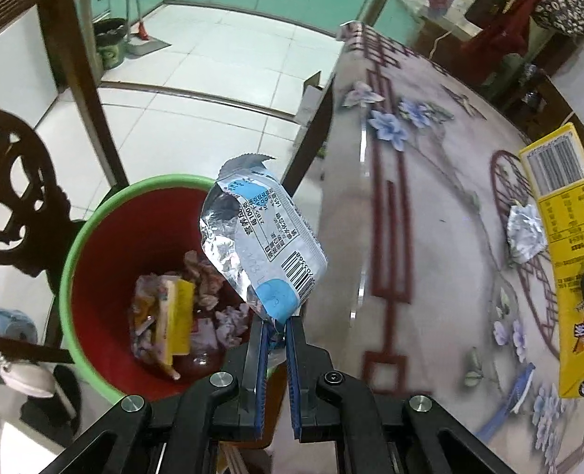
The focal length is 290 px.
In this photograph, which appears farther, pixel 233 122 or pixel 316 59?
pixel 316 59

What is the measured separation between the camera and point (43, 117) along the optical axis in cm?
96.6

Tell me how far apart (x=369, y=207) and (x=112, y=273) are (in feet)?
1.018

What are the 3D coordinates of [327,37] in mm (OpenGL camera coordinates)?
(337, 1739, -2050)

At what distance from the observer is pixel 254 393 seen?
2.92 inches

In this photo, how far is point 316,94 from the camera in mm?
1047

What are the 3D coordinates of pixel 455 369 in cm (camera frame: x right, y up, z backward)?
(15.1, -11.8, -21.0)

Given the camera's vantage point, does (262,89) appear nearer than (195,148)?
No

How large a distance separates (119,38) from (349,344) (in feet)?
5.940

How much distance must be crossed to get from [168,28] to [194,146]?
1.296 metres

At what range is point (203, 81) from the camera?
1.338m

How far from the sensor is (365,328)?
20.1 centimetres

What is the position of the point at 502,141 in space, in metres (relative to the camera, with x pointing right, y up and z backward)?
(0.464, 0.212, -0.478)

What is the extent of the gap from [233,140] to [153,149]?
1.156ft

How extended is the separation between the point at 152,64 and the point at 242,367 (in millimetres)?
1801

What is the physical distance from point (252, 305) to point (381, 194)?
7.75 inches

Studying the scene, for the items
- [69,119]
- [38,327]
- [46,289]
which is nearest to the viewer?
[38,327]

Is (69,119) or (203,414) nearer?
(203,414)

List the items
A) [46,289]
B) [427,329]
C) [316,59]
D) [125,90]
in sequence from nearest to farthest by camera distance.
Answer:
[427,329] → [46,289] → [125,90] → [316,59]

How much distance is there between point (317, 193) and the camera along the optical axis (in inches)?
47.22

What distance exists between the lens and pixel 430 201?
28.7 centimetres

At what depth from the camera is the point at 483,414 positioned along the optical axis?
198 millimetres

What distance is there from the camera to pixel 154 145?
108.1 centimetres
